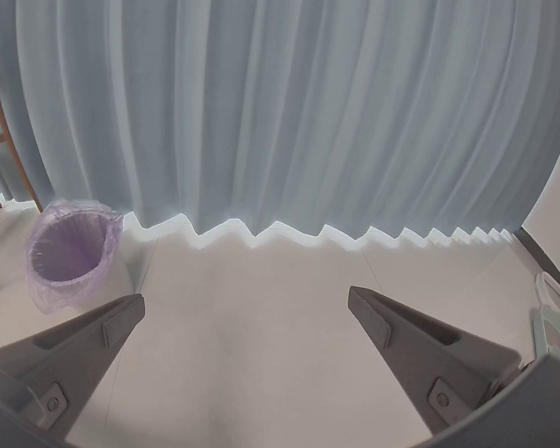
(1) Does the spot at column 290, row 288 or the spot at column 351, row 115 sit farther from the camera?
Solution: The spot at column 290, row 288, by depth.
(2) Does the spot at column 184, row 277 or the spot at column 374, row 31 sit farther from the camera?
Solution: The spot at column 184, row 277, by depth.
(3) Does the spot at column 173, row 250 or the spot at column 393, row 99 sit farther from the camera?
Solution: The spot at column 173, row 250, by depth.
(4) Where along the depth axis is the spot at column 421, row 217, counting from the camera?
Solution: 34.1 inches or so.
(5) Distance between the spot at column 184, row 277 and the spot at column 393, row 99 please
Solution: Just about 32.4 inches.
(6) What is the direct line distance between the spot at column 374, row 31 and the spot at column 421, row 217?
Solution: approx 29.0 inches
